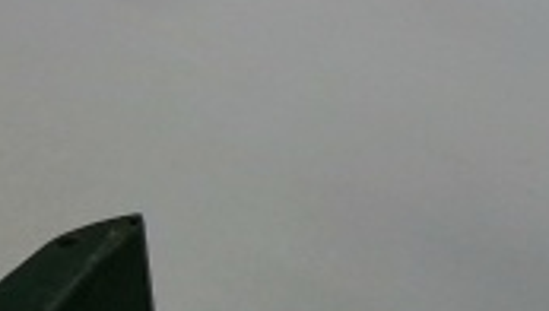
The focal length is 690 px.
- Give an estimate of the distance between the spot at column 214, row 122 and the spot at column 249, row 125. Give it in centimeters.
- 1.2 cm
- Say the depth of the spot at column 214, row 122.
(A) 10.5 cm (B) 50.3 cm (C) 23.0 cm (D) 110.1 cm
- C
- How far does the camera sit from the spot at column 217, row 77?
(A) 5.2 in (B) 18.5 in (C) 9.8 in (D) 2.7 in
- C
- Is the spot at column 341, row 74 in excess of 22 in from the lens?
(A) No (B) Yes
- A
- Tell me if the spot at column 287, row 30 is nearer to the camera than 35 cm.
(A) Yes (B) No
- A
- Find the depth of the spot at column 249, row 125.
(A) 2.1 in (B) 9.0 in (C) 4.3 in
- B
